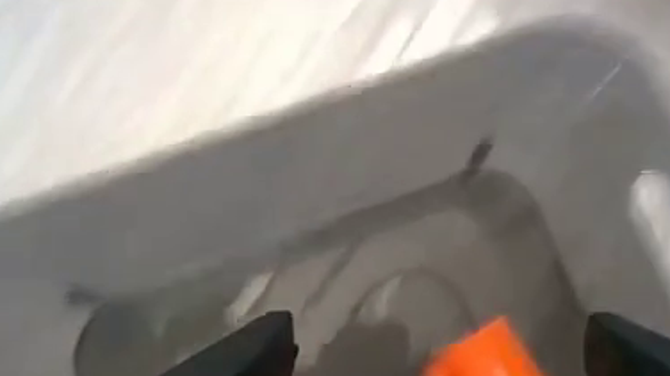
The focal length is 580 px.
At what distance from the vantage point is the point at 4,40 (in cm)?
23.9

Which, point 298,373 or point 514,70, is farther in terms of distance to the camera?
point 514,70

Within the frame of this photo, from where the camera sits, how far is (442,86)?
22.8 cm

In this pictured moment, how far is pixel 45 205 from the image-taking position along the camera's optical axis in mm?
219

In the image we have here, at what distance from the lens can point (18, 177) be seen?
22.3 centimetres

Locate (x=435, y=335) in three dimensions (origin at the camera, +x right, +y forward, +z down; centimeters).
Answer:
(3.6, 20.0, 5.3)

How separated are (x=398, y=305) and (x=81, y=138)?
135 millimetres

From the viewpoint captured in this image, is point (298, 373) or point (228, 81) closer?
point (298, 373)

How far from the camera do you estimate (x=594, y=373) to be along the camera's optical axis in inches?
3.80

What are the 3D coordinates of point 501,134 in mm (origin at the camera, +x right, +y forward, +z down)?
(64, 221, -20)

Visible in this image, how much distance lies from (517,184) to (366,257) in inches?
2.51

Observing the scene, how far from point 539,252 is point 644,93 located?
79mm

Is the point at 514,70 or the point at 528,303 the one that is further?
the point at 514,70

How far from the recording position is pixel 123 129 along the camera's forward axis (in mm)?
227

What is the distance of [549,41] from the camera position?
232 mm

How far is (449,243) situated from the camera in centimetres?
21.0

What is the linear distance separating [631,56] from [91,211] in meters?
0.218

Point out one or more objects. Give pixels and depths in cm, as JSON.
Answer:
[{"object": "grey tray", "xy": [243, 204], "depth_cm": 21.7}]
